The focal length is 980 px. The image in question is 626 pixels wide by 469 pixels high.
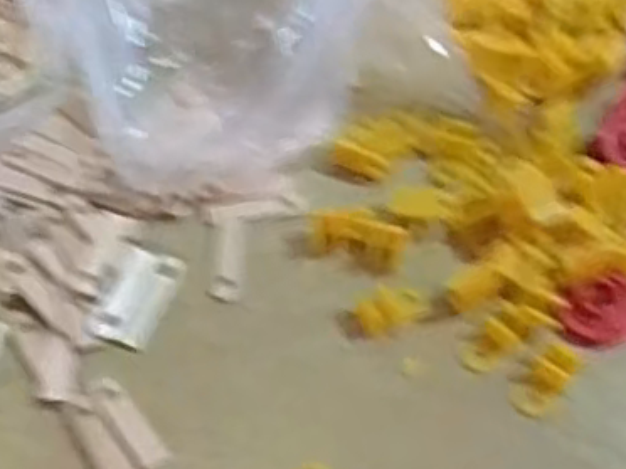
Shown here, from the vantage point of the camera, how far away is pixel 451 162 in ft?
1.33

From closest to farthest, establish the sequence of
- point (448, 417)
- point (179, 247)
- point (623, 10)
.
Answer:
point (448, 417) → point (179, 247) → point (623, 10)

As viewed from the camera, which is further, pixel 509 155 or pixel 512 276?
pixel 509 155

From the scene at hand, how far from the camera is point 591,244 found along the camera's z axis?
36.7cm

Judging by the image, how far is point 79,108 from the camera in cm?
39.9

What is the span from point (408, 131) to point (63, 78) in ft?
0.47

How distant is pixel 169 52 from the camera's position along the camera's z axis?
0.43 meters

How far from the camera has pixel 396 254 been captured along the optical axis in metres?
0.37

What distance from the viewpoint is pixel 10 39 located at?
16.44 inches

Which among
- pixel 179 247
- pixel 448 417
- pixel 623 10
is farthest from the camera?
pixel 623 10

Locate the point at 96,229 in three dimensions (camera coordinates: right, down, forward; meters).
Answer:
(-0.082, -0.002, 0.371)

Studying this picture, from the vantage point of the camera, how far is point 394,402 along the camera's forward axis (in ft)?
1.13

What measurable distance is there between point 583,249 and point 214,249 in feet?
0.45

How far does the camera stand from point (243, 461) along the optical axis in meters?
0.33

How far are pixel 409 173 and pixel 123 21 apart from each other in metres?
0.14

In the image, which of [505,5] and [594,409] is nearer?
[594,409]

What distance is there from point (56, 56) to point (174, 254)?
10.6 cm

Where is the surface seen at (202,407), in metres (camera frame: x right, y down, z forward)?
(-0.039, 0.061, 0.341)

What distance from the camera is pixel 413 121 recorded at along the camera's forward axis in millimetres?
413

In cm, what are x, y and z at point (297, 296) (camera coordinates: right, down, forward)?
(-0.6, 2.4, 37.0)

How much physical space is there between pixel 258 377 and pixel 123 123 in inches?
4.78

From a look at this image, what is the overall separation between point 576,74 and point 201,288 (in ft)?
0.59

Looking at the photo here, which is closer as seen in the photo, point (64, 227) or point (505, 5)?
point (64, 227)
